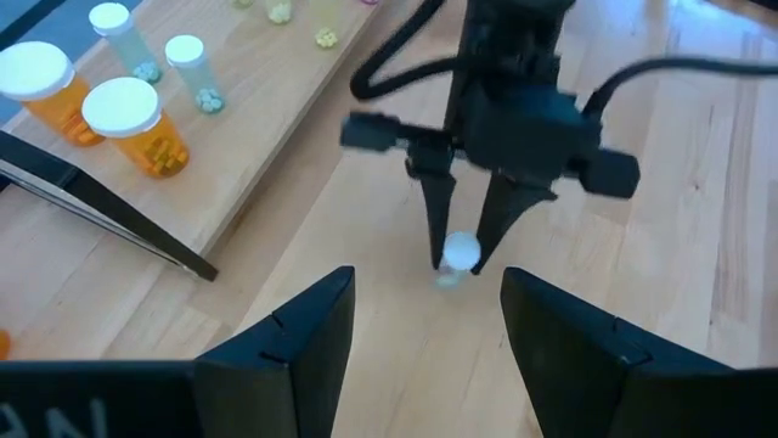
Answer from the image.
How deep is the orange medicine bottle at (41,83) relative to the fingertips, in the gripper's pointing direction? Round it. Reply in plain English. Measured along the approach axis, the fingertips are short of the orange medicine bottle at (41,83) by 17 centimetres.
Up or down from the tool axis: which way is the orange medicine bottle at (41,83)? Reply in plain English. In the tool frame, pointing straight at the orange medicine bottle at (41,83) requires the gripper to move up.
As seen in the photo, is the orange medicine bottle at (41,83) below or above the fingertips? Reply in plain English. In the photo, the orange medicine bottle at (41,83) is above the fingertips.
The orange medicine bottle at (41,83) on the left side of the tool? yes
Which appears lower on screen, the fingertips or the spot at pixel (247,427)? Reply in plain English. The spot at pixel (247,427) is lower in the image.
